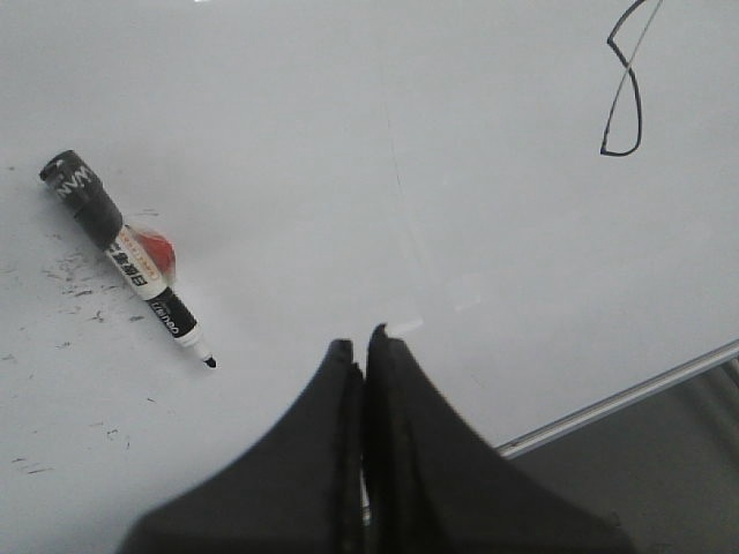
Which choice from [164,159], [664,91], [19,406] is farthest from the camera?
[664,91]

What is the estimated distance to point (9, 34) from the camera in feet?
0.849

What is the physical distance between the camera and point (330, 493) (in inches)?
2.52

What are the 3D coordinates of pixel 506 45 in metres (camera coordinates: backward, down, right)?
(-0.338, -0.122, 0.081)

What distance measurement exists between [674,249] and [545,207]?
0.126m

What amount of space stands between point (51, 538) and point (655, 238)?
463 millimetres

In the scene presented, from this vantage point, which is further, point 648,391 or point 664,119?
point 648,391

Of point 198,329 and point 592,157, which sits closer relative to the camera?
point 198,329

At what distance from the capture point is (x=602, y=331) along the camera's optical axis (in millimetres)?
446

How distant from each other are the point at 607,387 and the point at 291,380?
26.9 cm

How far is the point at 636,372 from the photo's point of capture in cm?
47.6

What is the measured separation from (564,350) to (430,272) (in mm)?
142

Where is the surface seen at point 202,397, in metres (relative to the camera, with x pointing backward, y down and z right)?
(-0.359, 0.092, -0.106)

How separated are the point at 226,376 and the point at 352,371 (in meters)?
0.267

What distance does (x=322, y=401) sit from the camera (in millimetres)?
94

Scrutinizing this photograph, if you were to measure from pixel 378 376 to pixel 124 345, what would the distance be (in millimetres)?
265

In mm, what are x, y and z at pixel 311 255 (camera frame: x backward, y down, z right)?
(-347, 3, -36)

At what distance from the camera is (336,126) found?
323mm

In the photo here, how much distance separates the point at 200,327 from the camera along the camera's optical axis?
341 mm

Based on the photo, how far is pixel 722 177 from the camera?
0.423m

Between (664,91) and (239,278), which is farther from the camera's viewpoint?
(664,91)

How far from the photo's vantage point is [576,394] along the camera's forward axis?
1.525 ft

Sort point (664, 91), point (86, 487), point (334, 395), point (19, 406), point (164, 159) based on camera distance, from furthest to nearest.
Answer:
point (664, 91) > point (86, 487) > point (19, 406) > point (164, 159) > point (334, 395)
